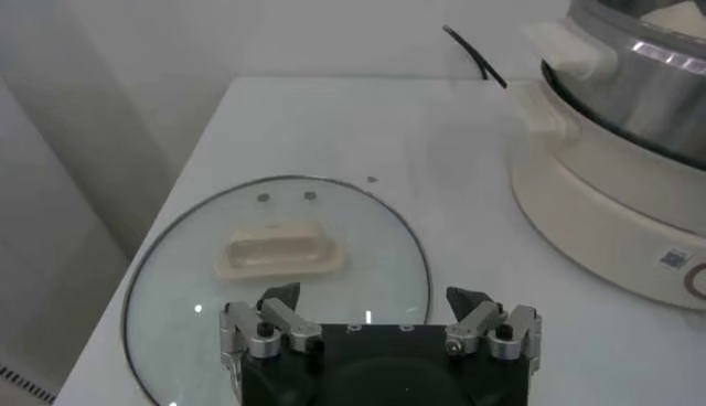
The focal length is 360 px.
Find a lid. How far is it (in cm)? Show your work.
Position in the image: (285, 230)
Opposite edges: (123, 343), (404, 222)
Span in the image = sqrt((404 - 123)^2 + (343 - 222)^2) = 306 px
Physical span ≈ 28.6 cm
Depth = focal length * physical span / span in the image = 360 * 28.6 / 306 = 33.6 cm
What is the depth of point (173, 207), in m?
0.42
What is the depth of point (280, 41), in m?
0.60
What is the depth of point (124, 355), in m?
0.30
